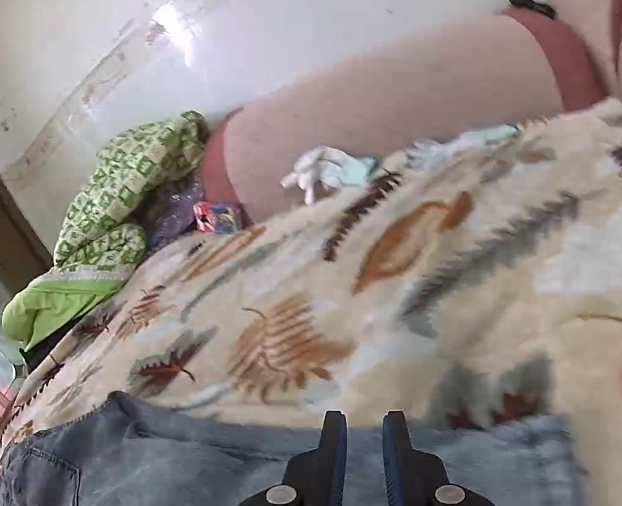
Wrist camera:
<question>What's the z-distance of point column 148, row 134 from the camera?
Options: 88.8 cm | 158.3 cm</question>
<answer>88.8 cm</answer>
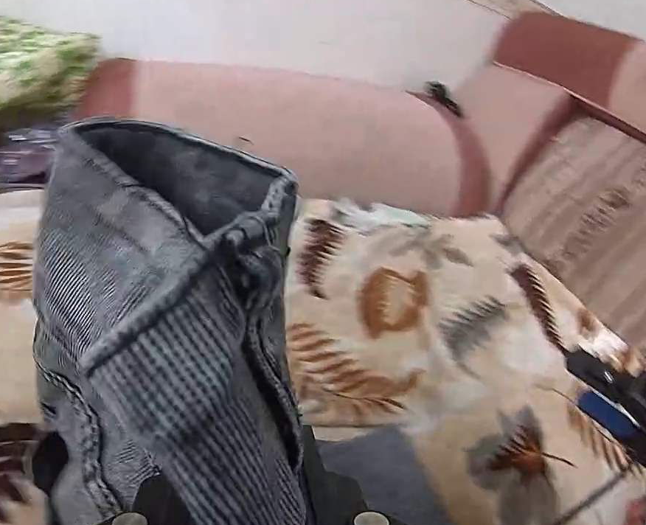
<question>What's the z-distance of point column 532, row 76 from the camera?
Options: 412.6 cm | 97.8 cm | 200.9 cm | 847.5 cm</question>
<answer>97.8 cm</answer>
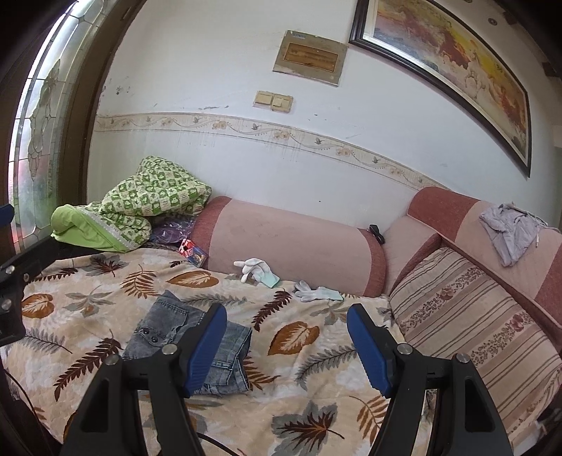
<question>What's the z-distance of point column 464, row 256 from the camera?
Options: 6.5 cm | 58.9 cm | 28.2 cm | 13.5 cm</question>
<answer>58.9 cm</answer>
